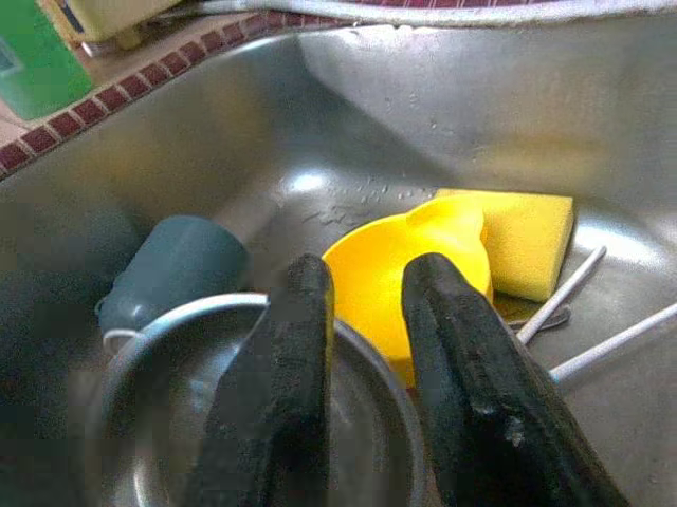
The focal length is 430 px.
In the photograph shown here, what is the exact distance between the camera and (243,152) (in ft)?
1.270

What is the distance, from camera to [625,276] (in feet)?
0.812

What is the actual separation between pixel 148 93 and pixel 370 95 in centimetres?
17.3

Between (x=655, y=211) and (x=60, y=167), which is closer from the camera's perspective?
(x=655, y=211)

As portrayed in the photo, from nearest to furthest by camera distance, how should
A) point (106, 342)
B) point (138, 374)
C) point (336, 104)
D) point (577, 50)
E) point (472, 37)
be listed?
point (138, 374) < point (577, 50) < point (472, 37) < point (106, 342) < point (336, 104)

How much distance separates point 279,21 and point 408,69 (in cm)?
12.9

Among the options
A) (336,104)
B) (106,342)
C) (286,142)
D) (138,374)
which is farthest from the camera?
(286,142)

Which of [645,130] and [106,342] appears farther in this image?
[106,342]

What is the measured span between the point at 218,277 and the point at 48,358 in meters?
0.138

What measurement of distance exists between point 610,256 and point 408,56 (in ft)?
0.580

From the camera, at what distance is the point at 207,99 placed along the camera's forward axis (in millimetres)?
356

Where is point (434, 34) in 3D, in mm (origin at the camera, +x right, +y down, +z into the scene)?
(57, -125, 249)

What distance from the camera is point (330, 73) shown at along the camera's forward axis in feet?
1.071

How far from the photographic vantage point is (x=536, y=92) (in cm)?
23.3

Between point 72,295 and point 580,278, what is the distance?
1.161ft

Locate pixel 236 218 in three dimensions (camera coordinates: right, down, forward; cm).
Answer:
(-9.4, -2.7, 39.7)

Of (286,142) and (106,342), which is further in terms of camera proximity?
(286,142)

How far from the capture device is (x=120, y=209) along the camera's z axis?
0.331m

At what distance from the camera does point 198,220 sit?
1.048ft

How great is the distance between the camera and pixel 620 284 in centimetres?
24.8

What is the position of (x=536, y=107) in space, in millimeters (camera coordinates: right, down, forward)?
(113, -79, 238)

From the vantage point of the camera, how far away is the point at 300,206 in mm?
400

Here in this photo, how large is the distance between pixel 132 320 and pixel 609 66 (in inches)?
11.91
